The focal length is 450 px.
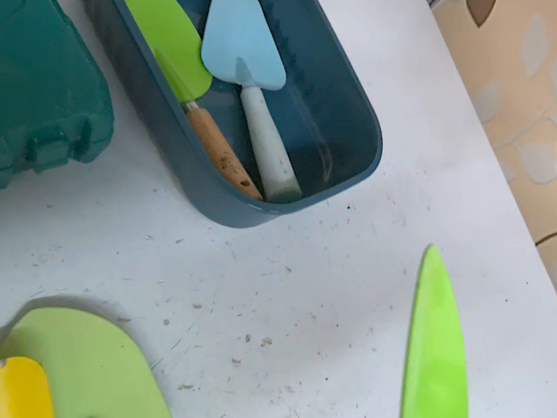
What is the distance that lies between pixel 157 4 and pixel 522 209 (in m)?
0.536

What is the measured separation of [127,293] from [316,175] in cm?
17.4

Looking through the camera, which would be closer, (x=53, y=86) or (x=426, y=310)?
(x=426, y=310)

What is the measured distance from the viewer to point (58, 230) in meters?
0.307

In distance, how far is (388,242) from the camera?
422 mm

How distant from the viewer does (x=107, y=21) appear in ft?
1.080

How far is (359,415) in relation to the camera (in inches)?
13.58

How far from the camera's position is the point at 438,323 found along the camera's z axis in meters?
0.129

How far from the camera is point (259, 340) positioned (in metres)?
0.333

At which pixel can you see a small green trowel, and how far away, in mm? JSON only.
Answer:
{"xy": [165, 27], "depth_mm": 376}

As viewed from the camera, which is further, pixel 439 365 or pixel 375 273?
pixel 375 273

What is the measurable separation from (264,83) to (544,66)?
416 millimetres

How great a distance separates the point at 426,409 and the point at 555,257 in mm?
590

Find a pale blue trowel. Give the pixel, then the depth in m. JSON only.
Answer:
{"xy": [244, 39], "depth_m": 0.409}

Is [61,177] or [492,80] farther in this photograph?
[492,80]

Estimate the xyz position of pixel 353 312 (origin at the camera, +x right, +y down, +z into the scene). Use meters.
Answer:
(0.065, 0.083, 0.377)

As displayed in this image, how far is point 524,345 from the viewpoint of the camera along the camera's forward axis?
1.529 ft

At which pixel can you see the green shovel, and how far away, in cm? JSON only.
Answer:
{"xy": [433, 376], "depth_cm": 12.9}

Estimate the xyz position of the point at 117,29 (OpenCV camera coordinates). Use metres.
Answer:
(-0.094, -0.105, 0.319)

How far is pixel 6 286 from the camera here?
0.287 meters
